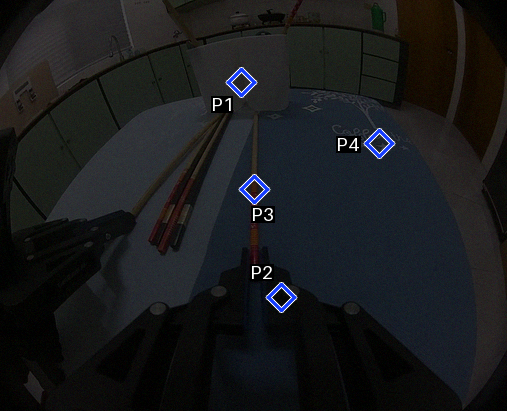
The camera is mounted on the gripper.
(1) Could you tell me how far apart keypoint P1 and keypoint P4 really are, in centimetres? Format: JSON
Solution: {"value_cm": 21.4}
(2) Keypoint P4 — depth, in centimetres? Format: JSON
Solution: {"value_cm": 19.2}
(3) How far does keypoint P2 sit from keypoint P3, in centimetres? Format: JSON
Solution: {"value_cm": 10.2}
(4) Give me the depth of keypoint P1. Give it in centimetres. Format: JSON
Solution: {"value_cm": 25.3}
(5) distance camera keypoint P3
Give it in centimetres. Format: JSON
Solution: {"value_cm": 16.1}
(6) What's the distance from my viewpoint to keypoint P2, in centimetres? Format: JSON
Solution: {"value_cm": 7.3}
